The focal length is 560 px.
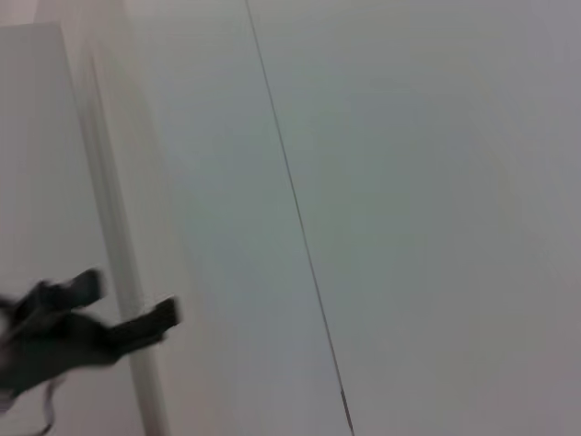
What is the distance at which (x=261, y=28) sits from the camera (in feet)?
2.13

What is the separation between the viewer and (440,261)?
478 mm

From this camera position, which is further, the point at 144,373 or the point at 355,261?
the point at 144,373

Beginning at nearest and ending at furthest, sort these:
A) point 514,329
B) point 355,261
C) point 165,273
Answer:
point 514,329
point 355,261
point 165,273

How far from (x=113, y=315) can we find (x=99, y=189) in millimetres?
287

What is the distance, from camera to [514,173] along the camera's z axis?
0.41 metres

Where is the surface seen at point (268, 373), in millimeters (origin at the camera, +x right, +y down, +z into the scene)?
(-29, 209, 746)

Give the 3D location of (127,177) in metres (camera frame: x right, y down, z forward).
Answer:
(-0.318, -0.080, 1.096)

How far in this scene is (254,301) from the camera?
2.465 feet

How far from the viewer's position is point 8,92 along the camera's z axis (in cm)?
123.5

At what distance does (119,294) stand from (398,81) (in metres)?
0.94

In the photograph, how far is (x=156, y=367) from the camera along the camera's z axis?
110.7 centimetres

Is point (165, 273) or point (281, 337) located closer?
point (281, 337)

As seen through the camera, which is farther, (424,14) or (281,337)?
(281,337)

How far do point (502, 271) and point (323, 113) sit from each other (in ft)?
0.81

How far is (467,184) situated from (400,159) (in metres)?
0.07

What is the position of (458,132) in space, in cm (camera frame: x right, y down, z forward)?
(13.4, -6.8, 44.6)

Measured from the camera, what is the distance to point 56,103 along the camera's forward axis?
49.47 inches

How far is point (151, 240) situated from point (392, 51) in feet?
2.21

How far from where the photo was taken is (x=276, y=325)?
0.71 meters

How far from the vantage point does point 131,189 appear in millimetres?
1090

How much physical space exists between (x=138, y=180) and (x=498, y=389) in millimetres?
778

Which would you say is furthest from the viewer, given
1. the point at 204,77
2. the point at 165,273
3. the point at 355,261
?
the point at 165,273
